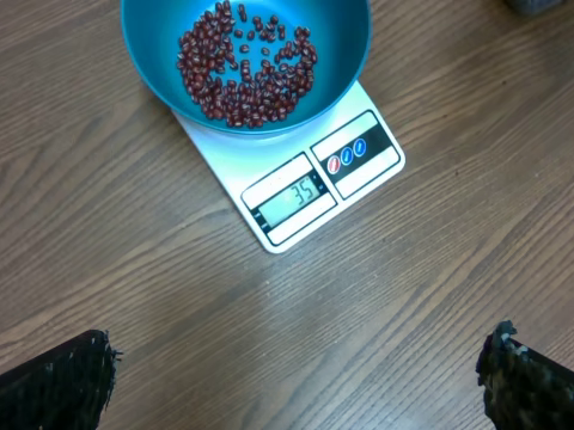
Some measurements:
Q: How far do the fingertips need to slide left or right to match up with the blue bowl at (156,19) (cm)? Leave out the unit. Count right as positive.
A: -10.9
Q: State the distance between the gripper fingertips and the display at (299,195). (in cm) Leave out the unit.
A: 24.5
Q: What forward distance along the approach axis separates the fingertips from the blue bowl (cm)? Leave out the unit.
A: 24.9
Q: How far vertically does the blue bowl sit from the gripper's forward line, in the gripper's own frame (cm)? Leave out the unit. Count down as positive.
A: -7.7
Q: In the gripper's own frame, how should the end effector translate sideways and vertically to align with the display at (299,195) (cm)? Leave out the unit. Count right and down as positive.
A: -0.3, 5.9
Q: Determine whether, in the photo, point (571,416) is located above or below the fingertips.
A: below
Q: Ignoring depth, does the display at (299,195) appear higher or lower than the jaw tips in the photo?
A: higher
